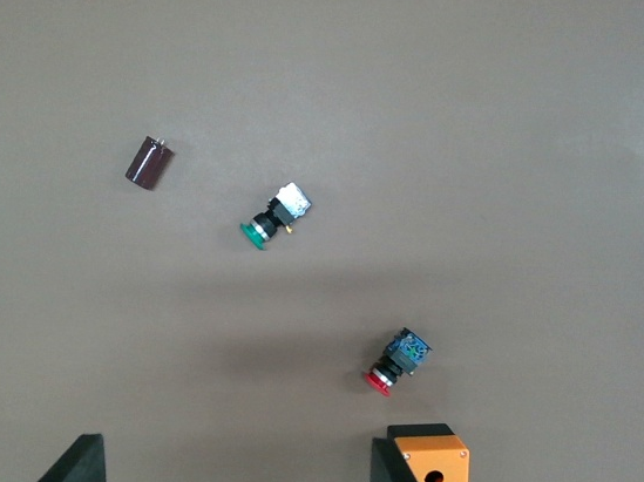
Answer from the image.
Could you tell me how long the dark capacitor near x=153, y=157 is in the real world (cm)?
Along its longest axis, the dark capacitor near x=153, y=157 measures 5.3 centimetres.
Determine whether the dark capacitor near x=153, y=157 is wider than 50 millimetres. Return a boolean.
false
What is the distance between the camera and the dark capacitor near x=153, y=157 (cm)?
In camera coordinates, the dark capacitor near x=153, y=157 has a depth of 49.0 centimetres.
